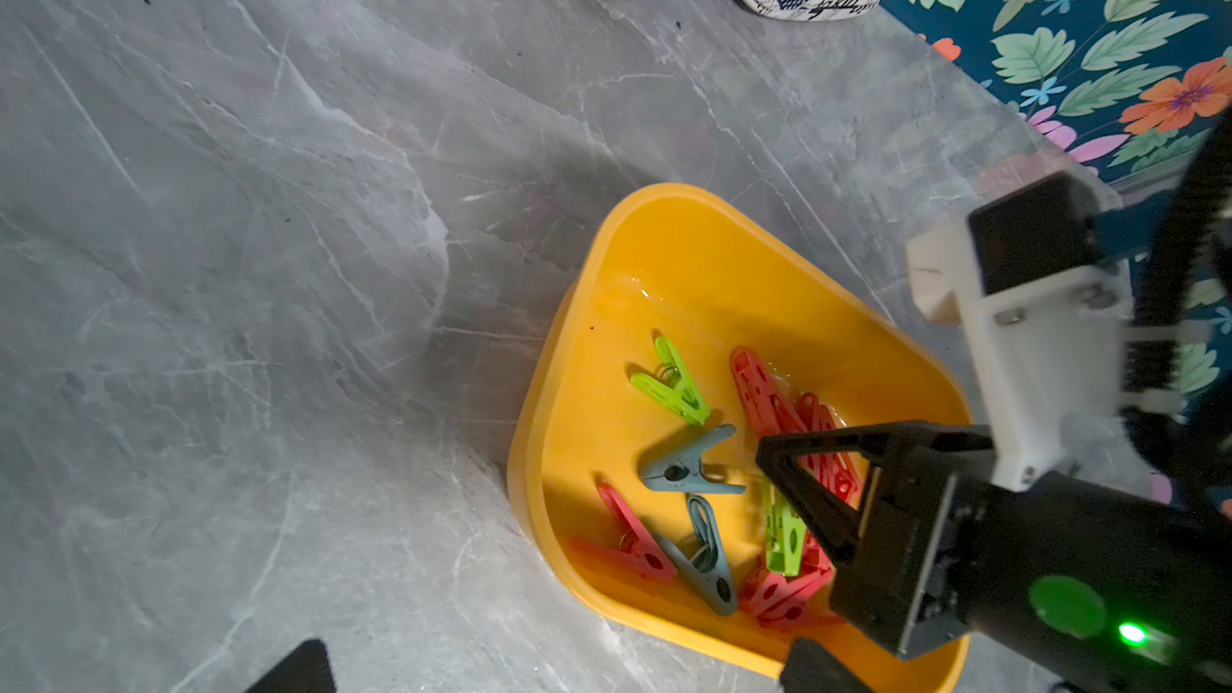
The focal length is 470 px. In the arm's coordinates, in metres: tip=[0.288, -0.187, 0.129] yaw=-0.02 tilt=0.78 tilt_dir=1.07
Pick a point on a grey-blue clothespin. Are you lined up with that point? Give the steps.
Grey-blue clothespin: at (707, 574)
Where the gripper would land, going straight down: (453, 578)
Error right in the picture ≈ 0.121 m
Error up in the picture ≈ -0.005 m
Picture right, in the arm's axes = (cos(yaw), sin(yaw)) = (cos(-0.02), sin(-0.02)) = (1.000, -0.020)
Picture up, in the arm's axes = (-sin(yaw), cos(yaw)) = (0.020, 1.000)
Move = error right × picture right + error up × picture up = 0.121 × (1.000, -0.020) + (-0.005) × (0.020, 1.000) = (0.121, -0.007) m
New position = tip + move = (0.288, -0.187) + (0.121, -0.007) = (0.409, -0.194) m
Distance to move = √(0.121² + (-0.007)²) = 0.121 m
Lined up (within 0.02 m)? 0.121 ≥ 0.02, so no
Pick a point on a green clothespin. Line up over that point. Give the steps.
Green clothespin: at (674, 391)
Where the gripper would land, going straight down: (453, 578)
Error right in the picture ≈ 0.106 m
Error up in the picture ≈ 0.082 m
Picture right, in the arm's axes = (cos(yaw), sin(yaw)) = (cos(-0.02), sin(-0.02)) = (1.000, -0.020)
Picture up, in the arm's axes = (-sin(yaw), cos(yaw)) = (0.020, 1.000)
Move = error right × picture right + error up × picture up = 0.106 × (1.000, -0.020) + 0.082 × (0.020, 1.000) = (0.108, 0.080) m
New position = tip + move = (0.288, -0.187) + (0.108, 0.080) = (0.396, -0.107) m
Distance to move = √(0.108² + 0.080²) = 0.134 m
Lined up already (within 0.02 m)? 0.134 ≥ 0.02, so no
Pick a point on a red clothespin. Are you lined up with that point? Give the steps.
Red clothespin: at (637, 554)
Where the gripper would land, going straight down: (453, 578)
Error right in the picture ≈ 0.084 m
Error up in the picture ≈ 0.007 m
Picture right, in the arm's axes = (cos(yaw), sin(yaw)) = (cos(-0.02), sin(-0.02)) = (1.000, -0.020)
Picture up, in the arm's axes = (-sin(yaw), cos(yaw)) = (0.020, 1.000)
Move = error right × picture right + error up × picture up = 0.084 × (1.000, -0.020) + 0.007 × (0.020, 1.000) = (0.084, 0.005) m
New position = tip + move = (0.288, -0.187) + (0.084, 0.005) = (0.372, -0.182) m
Distance to move = √(0.084² + 0.005²) = 0.084 m
Lined up (within 0.02 m)? 0.084 ≥ 0.02, so no
